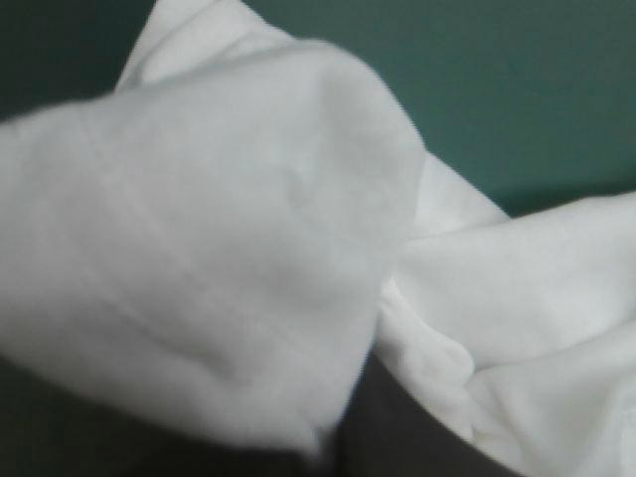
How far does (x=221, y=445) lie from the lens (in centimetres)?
6.6

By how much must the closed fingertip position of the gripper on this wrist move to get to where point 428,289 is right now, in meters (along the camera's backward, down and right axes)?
(-0.006, -0.012, 0.028)

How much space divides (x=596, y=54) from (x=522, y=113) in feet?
0.072

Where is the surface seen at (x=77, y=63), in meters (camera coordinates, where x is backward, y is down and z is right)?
(-0.111, -0.034, -0.053)

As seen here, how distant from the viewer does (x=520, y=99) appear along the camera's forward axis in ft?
0.402

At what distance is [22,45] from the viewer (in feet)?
0.360

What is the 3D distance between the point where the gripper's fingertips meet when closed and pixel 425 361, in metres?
0.027

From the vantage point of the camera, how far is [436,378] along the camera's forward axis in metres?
0.125

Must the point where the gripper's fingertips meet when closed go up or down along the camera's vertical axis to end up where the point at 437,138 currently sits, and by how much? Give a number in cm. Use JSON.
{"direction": "up", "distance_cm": 5.0}

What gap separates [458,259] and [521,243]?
0.017 m

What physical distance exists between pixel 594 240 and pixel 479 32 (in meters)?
0.061

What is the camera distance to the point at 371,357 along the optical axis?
91 millimetres

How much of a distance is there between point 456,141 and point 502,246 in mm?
30

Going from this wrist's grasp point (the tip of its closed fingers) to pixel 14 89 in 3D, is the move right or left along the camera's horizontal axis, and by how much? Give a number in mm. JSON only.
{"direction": "left", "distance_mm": 69}

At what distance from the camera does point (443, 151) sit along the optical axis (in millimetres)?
124

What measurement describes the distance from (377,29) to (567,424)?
113 mm

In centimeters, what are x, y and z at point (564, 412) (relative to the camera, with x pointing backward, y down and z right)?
(-13.1, 5.3, 6.6)

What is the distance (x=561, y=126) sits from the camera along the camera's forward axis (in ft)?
0.410

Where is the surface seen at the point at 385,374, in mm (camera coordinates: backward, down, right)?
(-86, 28, 12)

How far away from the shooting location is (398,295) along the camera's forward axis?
12.4 cm

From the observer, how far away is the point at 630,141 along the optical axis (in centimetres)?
12.7
